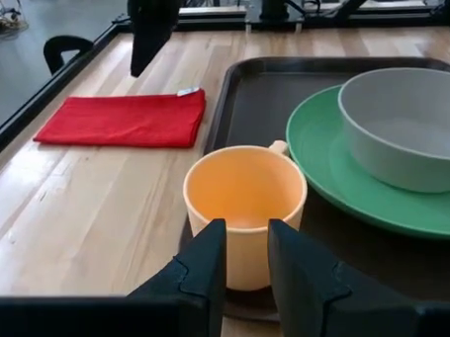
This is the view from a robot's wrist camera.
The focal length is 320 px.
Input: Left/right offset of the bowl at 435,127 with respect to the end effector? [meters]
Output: 0.24 meters right
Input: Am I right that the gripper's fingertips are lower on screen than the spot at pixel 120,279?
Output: No
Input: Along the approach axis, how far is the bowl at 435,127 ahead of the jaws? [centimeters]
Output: About 28 centimeters
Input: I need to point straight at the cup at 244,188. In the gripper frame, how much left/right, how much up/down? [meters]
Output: 0.01 meters right and 0.04 meters down
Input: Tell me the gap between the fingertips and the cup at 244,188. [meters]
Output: About 0.16 meters
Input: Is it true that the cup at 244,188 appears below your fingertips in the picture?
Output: No
